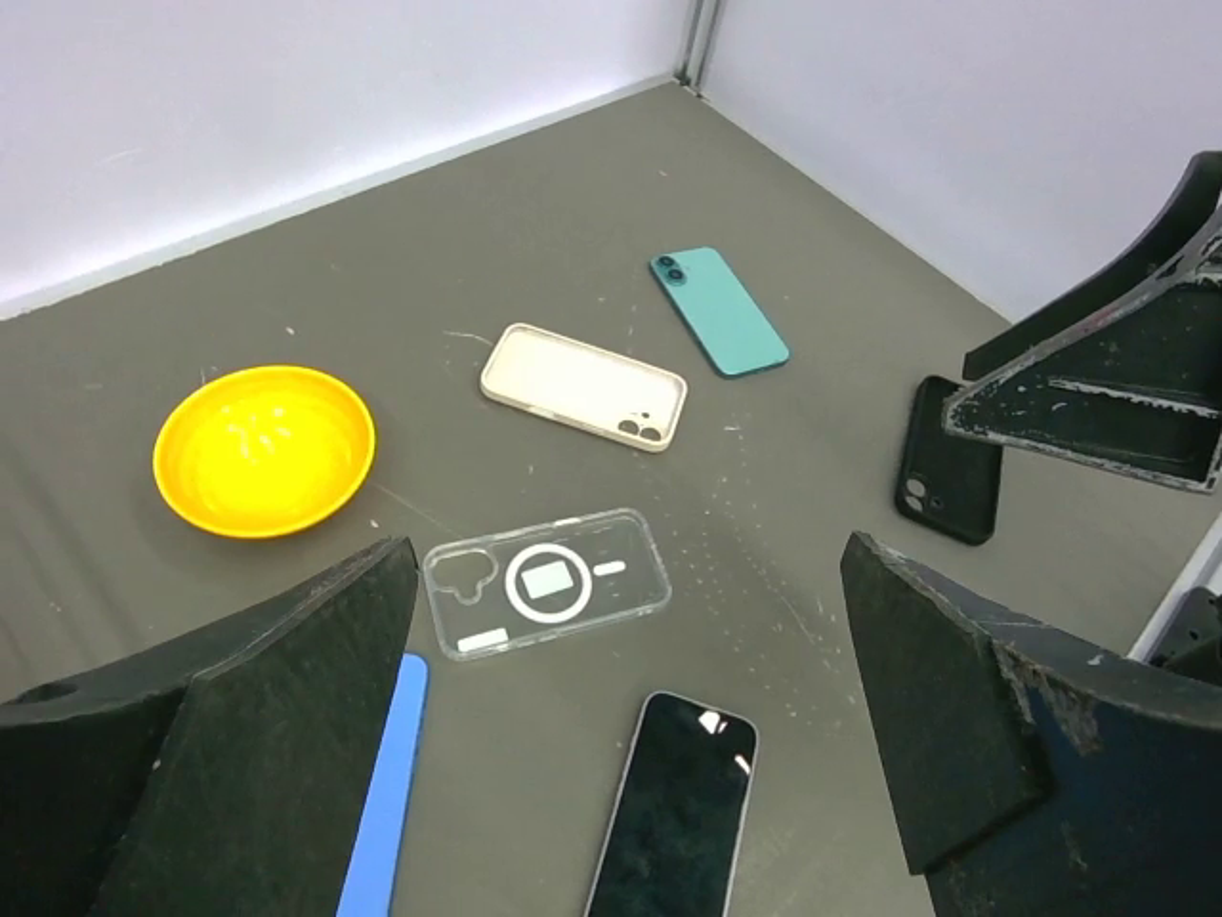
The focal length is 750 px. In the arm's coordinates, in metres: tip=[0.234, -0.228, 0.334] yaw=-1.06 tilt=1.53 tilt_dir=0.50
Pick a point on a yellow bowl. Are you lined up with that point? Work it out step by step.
Yellow bowl: pixel (264, 449)
Going straight down, the gripper lands at: (541, 854)
Error right in the picture: about -0.199 m
Error up in the picture: about 0.226 m
Picture right, in the arm's axes = (cos(yaw), sin(yaw)) = (cos(-1.06), sin(-1.06)) = (0.489, -0.872)
Picture up, in the arm's axes = (-sin(yaw), cos(yaw)) = (0.872, 0.489)
Move = error right * picture right + error up * picture up = -0.199 * (0.489, -0.872) + 0.226 * (0.872, 0.489) = (0.100, 0.284) m
Goal = tip + move = (0.234, -0.228) + (0.100, 0.284) = (0.334, 0.056) m
Length of the move = sqrt(0.100^2 + 0.284^2) = 0.301 m
Lined up (within 0.02 m)? 0.301 >= 0.02, so no
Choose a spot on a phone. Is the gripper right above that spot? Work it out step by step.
Phone: pixel (676, 826)
Going straight down, the gripper lands at: (541, 854)
Error right in the picture: about 0.073 m
Error up in the picture: about 0.015 m
Picture right, in the arm's axes = (cos(yaw), sin(yaw)) = (cos(-1.06), sin(-1.06)) = (0.489, -0.872)
Picture up, in the arm's axes = (-sin(yaw), cos(yaw)) = (0.872, 0.489)
Move = error right * picture right + error up * picture up = 0.073 * (0.489, -0.872) + 0.015 * (0.872, 0.489) = (0.049, -0.056) m
Goal = tip + move = (0.234, -0.228) + (0.049, -0.056) = (0.283, -0.284) m
Length of the move = sqrt(0.049^2 + (-0.056)^2) = 0.074 m
Lined up (within 0.02 m)? 0.074 >= 0.02, so no
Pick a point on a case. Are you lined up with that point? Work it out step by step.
Case: pixel (537, 583)
Going straight down, the gripper lands at: (541, 854)
Error right in the picture: about -0.014 m
Error up in the picture: about 0.158 m
Picture right, in the arm's axes = (cos(yaw), sin(yaw)) = (cos(-1.06), sin(-1.06)) = (0.489, -0.872)
Picture up, in the arm's axes = (-sin(yaw), cos(yaw)) = (0.872, 0.489)
Move = error right * picture right + error up * picture up = -0.014 * (0.489, -0.872) + 0.158 * (0.872, 0.489) = (0.131, 0.089) m
Goal = tip + move = (0.234, -0.228) + (0.131, 0.089) = (0.365, -0.139) m
Length of the move = sqrt(0.131^2 + 0.089^2) = 0.158 m
Lined up (within 0.02 m)? 0.158 >= 0.02, so no
